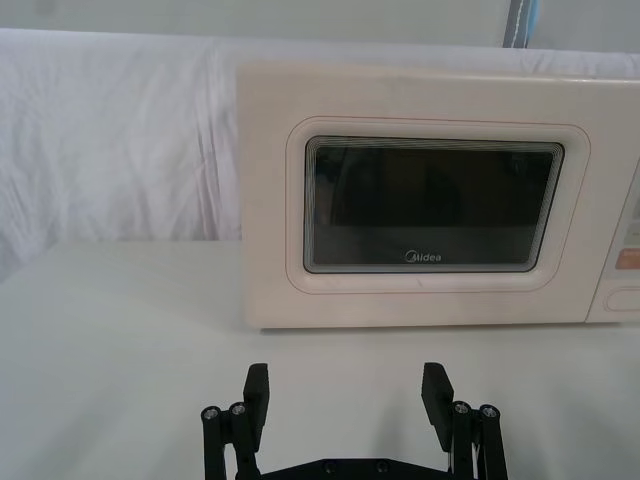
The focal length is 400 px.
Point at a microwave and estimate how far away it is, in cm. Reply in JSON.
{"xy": [412, 195], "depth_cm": 35.1}
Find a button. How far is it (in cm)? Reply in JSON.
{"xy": [623, 300], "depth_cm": 40.5}
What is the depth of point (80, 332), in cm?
40.9
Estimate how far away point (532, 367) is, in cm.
36.2
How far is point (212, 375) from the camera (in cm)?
35.2
